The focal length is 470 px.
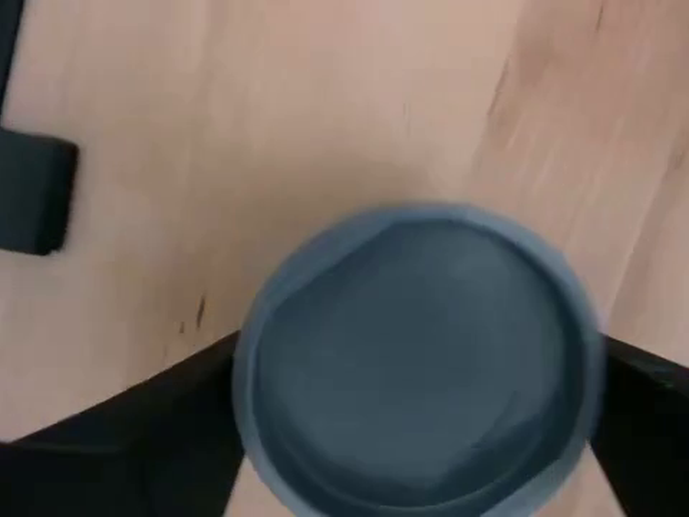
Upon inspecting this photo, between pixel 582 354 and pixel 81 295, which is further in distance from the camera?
pixel 81 295

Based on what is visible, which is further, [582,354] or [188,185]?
[188,185]

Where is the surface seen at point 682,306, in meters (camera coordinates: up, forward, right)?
(-0.012, 0.110, 0.085)

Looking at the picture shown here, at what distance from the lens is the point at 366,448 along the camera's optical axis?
0.295 feet

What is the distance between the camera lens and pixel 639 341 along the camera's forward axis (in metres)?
0.111

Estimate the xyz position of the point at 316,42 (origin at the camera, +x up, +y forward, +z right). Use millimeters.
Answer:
(47, 103, -6)

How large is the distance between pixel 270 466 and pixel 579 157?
0.094 m

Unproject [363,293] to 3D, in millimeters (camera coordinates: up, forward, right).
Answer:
(-6, 85, 4)

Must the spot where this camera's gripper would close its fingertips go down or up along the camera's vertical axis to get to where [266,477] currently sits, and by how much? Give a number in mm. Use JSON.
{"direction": "down", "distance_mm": 20}

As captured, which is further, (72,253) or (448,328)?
(72,253)

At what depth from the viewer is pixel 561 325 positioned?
0.272 feet

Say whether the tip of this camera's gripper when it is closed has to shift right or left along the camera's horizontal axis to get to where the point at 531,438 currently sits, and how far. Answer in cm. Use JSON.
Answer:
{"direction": "right", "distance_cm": 1.7}

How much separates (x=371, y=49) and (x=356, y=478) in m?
0.090

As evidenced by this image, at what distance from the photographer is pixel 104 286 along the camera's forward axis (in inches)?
4.31

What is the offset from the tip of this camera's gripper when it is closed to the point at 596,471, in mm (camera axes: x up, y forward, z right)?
(-37, 8, 48)

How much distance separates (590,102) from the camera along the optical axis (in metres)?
0.104

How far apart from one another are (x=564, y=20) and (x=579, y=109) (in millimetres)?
20

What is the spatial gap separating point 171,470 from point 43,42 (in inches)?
3.65

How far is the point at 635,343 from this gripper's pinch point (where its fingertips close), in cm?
5.5

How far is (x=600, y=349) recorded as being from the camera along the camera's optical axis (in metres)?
0.083

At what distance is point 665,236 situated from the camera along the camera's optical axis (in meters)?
0.108

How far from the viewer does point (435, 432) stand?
3.51 inches

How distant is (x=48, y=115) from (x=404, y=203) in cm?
8.0

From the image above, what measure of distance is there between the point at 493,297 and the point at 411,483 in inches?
1.57

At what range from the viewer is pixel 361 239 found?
0.259ft
